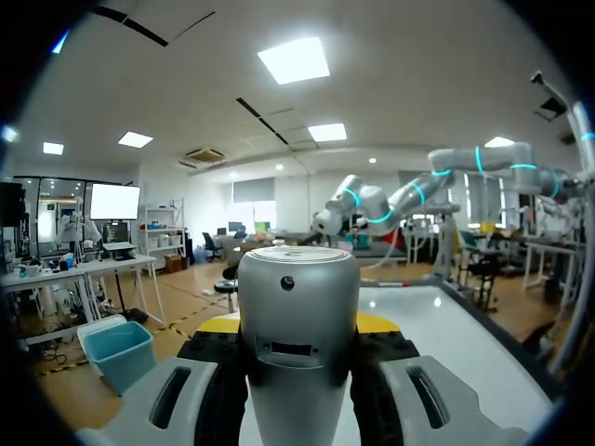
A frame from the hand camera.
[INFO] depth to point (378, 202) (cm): 62
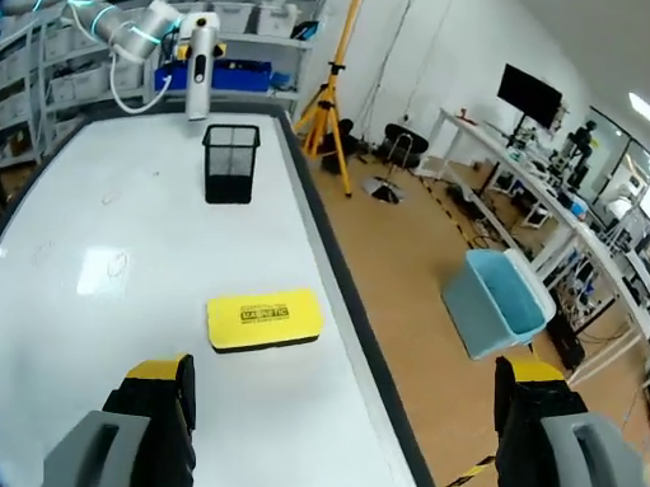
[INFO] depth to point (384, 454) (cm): 19
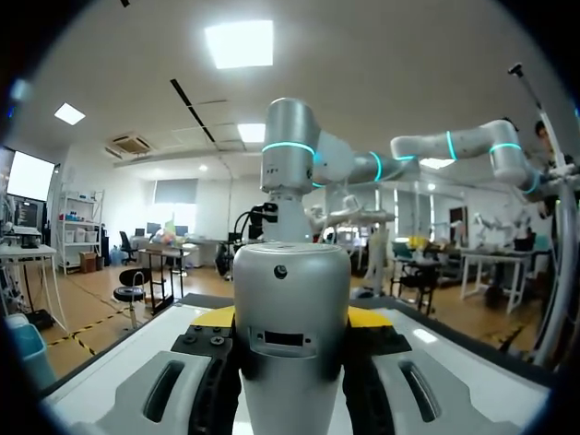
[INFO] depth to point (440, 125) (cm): 206
